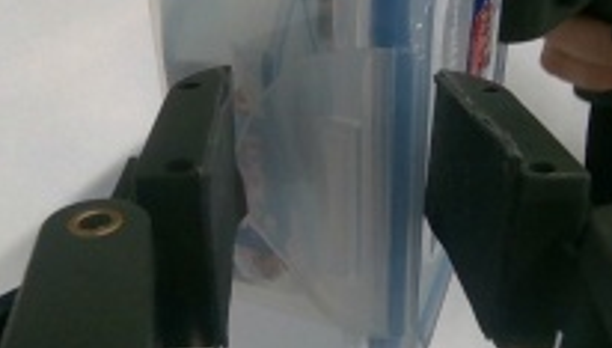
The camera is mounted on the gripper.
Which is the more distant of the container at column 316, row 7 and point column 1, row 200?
I'd go with point column 1, row 200.

